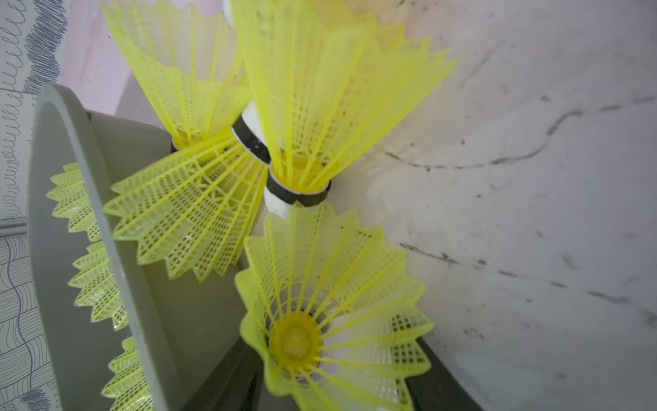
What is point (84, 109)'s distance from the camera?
0.11m

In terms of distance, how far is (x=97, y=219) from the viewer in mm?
95

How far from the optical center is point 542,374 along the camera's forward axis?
0.246ft

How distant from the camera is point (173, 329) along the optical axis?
0.09 metres

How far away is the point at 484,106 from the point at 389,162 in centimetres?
3.4

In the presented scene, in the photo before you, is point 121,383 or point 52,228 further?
point 52,228

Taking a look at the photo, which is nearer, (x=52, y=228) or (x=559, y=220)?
(x=559, y=220)

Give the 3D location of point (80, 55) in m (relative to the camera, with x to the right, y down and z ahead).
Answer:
(-0.295, -0.166, 0.269)

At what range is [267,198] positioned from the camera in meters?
0.09

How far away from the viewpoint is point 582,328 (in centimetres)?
6.9

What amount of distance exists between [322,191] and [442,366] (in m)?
0.06

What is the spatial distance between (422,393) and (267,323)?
5.4 cm

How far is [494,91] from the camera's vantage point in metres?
0.07

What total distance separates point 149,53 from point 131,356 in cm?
14.9

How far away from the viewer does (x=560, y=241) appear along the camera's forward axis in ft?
0.23

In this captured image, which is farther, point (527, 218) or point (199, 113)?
point (199, 113)

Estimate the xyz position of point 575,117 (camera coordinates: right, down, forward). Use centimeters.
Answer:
(6.8, -2.2, 6.4)
